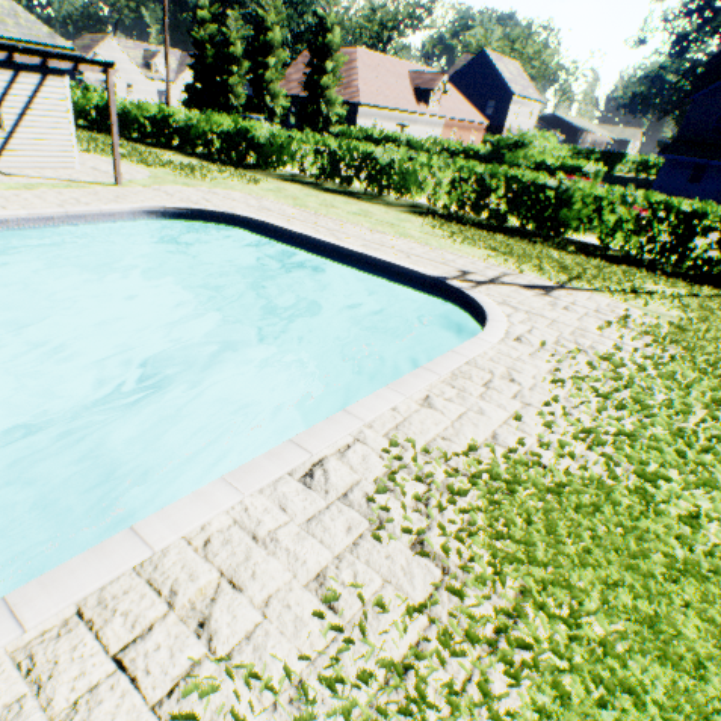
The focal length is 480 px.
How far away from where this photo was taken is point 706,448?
18.7 ft

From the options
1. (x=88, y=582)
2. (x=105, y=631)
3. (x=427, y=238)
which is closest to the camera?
(x=105, y=631)

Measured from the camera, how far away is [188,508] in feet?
11.7

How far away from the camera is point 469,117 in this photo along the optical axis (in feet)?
190

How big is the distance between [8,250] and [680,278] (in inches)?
663

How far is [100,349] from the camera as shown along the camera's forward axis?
11.2 m

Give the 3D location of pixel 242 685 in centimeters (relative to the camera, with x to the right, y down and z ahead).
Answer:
(-66, 181, 253)

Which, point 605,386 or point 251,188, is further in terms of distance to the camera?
point 251,188

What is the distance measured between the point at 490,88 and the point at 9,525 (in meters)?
72.6

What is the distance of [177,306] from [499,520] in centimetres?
1269

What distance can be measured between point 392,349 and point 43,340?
329 inches

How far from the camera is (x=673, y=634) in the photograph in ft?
11.0

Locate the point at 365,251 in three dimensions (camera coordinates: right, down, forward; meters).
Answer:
(0.05, -2.52, 11.59)

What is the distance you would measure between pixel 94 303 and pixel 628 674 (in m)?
13.4

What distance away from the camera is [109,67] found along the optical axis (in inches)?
529

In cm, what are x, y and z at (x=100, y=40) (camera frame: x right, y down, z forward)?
(-3498, -4270, 6499)

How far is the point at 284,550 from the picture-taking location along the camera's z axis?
11.2 ft

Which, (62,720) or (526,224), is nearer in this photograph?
(62,720)

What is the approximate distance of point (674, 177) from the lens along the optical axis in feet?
146

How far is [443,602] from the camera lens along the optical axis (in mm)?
3276

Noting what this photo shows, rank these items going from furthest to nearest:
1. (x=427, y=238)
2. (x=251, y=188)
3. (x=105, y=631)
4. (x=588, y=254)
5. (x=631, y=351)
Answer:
(x=251, y=188) > (x=588, y=254) > (x=427, y=238) > (x=631, y=351) > (x=105, y=631)

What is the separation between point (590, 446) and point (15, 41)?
18162 millimetres
